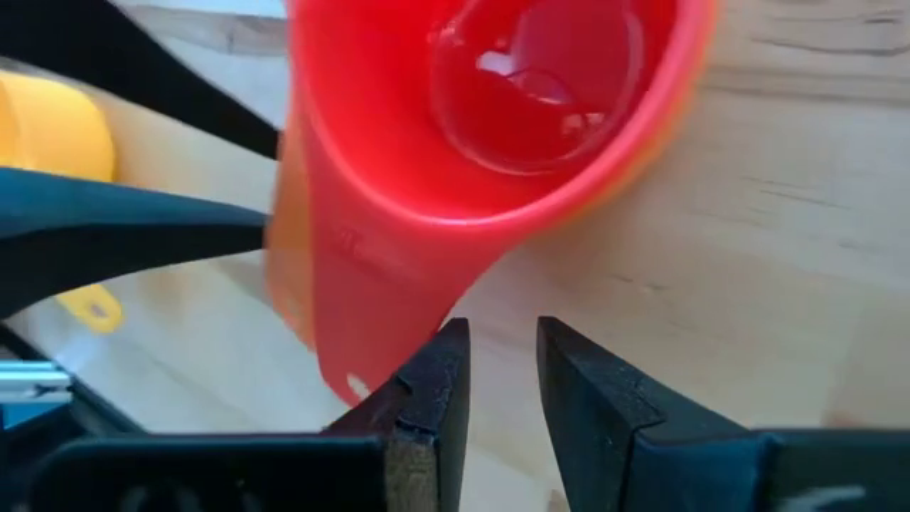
Q1. If the red cup at (485, 111) tows the yellow cup at (54, 134) behind it, which way is the pair heading in the image, right or left?
A. left
B. right
A1. B. right

Q2. If the red cup at (485, 111) were nudged slightly to the left from the camera's view, would the red cup at (485, 111) and the yellow cup at (54, 134) end up further apart or closer together?
A. closer together
B. further apart
A2. A. closer together

